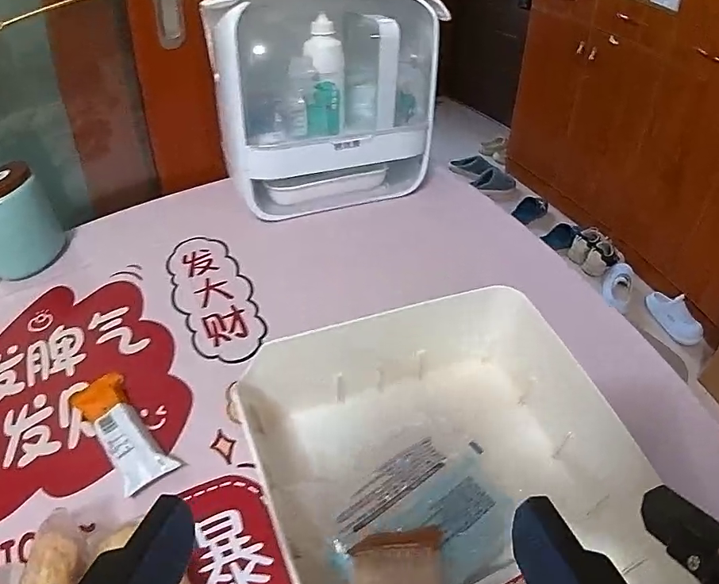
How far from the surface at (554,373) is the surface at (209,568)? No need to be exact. Going straight from the surface at (209,568) to the surface at (554,373) covers 12 inches.
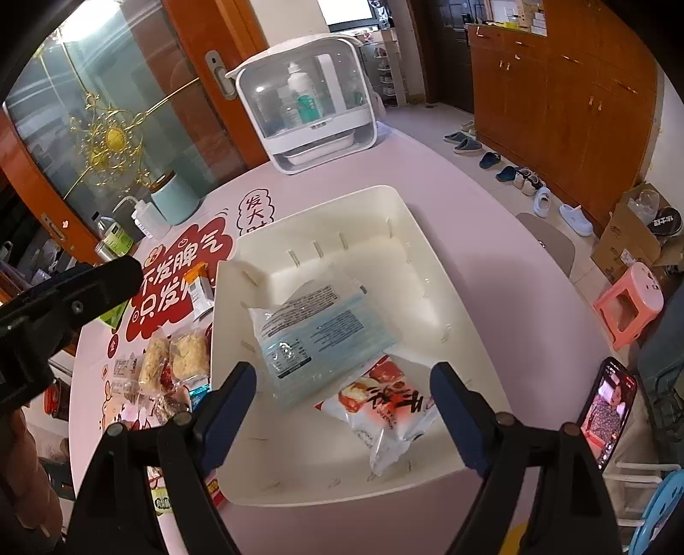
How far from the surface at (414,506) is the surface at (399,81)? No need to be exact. Going straight from the surface at (399,81) to the surface at (414,506) covers 136 inches.
